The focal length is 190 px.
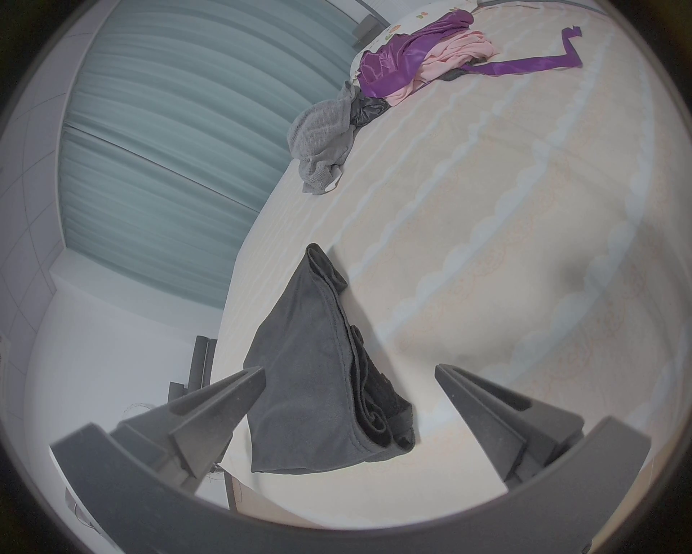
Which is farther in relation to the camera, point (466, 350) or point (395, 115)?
point (395, 115)

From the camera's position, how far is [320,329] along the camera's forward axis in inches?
7.39

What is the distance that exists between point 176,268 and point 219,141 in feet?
4.804

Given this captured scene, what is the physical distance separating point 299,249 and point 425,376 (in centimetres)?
30.3

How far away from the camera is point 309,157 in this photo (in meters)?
0.308

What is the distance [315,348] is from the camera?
0.603 ft

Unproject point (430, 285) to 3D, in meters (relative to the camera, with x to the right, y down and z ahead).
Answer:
(0.064, 0.006, 0.133)

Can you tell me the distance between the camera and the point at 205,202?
131.3 cm

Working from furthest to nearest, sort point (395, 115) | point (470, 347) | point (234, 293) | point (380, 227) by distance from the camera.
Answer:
point (234, 293) > point (395, 115) > point (380, 227) > point (470, 347)

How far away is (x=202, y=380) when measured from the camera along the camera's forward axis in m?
1.633

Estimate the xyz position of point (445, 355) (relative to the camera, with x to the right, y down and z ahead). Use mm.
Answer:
(64, 50, 106)

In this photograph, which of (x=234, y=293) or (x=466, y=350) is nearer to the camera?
(x=466, y=350)

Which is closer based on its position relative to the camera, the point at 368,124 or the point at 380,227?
the point at 380,227

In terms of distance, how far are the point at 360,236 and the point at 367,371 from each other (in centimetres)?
14.6

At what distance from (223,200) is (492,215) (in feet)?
5.902

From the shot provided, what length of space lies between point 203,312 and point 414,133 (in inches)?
110.66

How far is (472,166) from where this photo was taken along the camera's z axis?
0.129 metres

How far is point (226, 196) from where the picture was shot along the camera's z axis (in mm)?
1336

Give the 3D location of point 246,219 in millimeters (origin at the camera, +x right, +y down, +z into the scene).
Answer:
(-899, -527, 1535)

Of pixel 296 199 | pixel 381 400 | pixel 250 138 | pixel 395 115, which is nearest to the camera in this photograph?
pixel 381 400

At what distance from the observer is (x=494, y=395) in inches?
1.97

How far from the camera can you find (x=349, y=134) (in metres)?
0.352

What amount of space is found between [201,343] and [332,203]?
255.3cm
